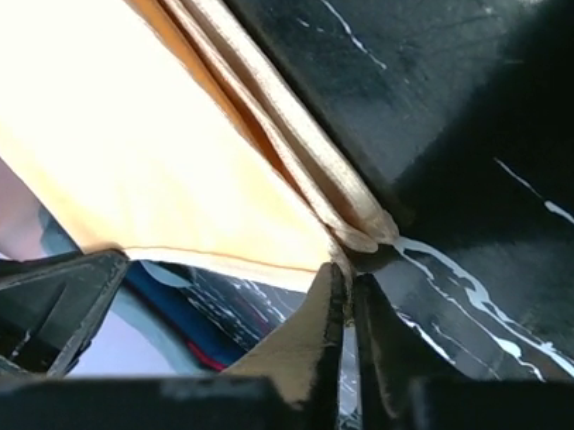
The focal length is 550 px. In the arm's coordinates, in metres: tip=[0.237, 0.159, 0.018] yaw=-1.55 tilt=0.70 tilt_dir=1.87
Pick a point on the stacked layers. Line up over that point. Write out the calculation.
Stacked layers: pixel (112, 107)
Spot straight below the gripper: (355, 277)
Error right in the picture ≈ -0.100 m
Error up in the picture ≈ 0.001 m
Picture right, in the arm's axes = (cos(yaw), sin(yaw)) = (cos(-1.55), sin(-1.55)) = (0.021, -1.000)
Picture up, in the arm's axes = (-sin(yaw), cos(yaw)) = (1.000, 0.021)
Move = error right · picture right + error up · picture up = -0.100 · (0.021, -1.000) + 0.001 · (1.000, 0.021) = (-0.001, 0.100) m
Goal = tip + move = (0.237, 0.159) + (-0.001, 0.100) = (0.236, 0.259) m
Distance to move = √((-0.001)² + 0.100²) = 0.100 m
Lined up before the move (within 0.02 m)? 0.100 ≥ 0.02, so no
